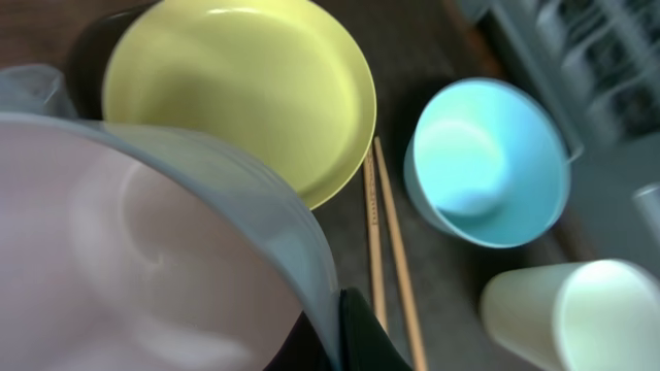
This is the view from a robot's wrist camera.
Work out how far the point at 6,68 is from the camera's viewpoint. Give it in cm.
=> In this image, the depth of the point at 6,68 is roughly 21.9 centimeters.
Work out how far the point at 97,188 is from the camera's viewpoint. Give it in cm.
=> In this image, the depth of the point at 97,188 is roughly 11.4 centimeters.
Work out how far the point at 57,45 is from the camera's viewpoint. Give it in cm.
=> In this image, the depth of the point at 57,45 is roughly 23.0 centimeters.
Work out how far the point at 61,20 is from the camera's viewpoint. Give it in cm.
=> In this image, the depth of the point at 61,20 is roughly 24.1 centimeters.
Work out how far the point at 277,318 is from the camera's viewpoint. Give it in cm.
=> In this image, the depth of the point at 277,318 is roughly 12.3 centimeters.
